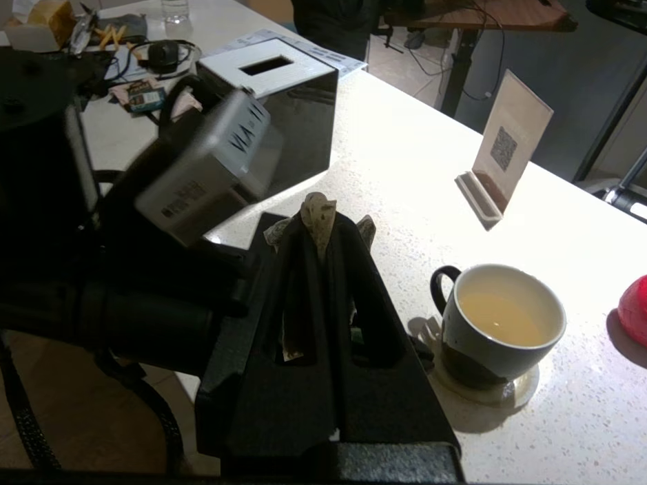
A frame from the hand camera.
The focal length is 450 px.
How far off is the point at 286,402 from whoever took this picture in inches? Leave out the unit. 2.9
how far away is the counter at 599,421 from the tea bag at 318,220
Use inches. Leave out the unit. 16.7
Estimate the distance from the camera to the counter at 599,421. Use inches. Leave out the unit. 16.5
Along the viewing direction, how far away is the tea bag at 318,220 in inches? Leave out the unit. 4.6
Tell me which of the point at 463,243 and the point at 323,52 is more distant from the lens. point at 323,52
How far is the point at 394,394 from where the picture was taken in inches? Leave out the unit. 3.0
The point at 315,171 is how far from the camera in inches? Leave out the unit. 25.9
